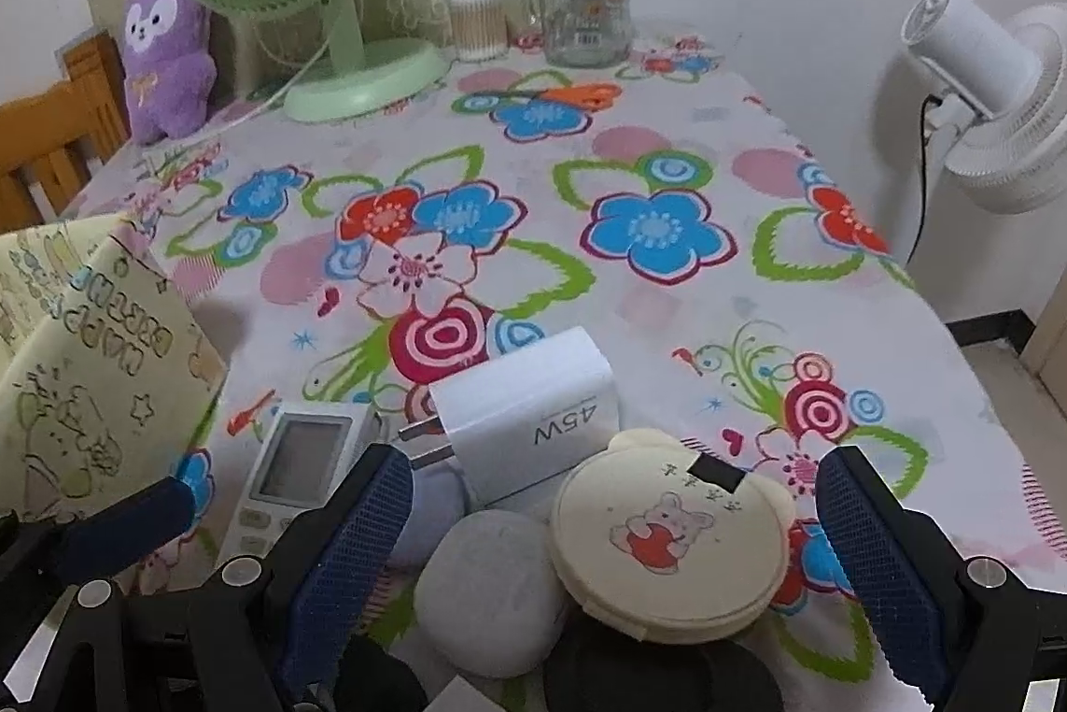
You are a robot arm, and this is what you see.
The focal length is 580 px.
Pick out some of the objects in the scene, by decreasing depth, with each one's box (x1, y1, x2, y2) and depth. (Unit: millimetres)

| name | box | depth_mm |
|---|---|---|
| white remote control | [218, 401, 382, 565] | 184 |
| white square adapter | [399, 328, 619, 508] | 169 |
| white round case | [551, 430, 793, 644] | 152 |

